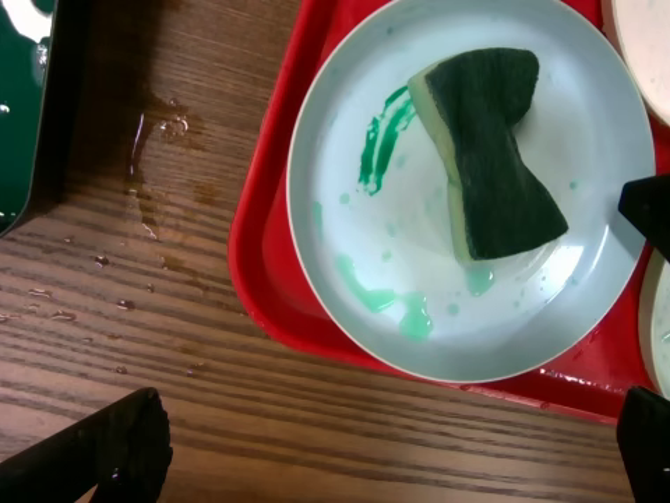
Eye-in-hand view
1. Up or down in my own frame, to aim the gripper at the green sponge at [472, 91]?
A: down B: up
B
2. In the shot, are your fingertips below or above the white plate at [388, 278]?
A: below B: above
A
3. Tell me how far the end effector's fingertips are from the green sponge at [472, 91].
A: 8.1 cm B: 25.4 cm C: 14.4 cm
C
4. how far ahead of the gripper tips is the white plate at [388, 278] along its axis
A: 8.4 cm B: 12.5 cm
B
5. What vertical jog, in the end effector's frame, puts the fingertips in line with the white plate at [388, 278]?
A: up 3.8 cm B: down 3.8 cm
B
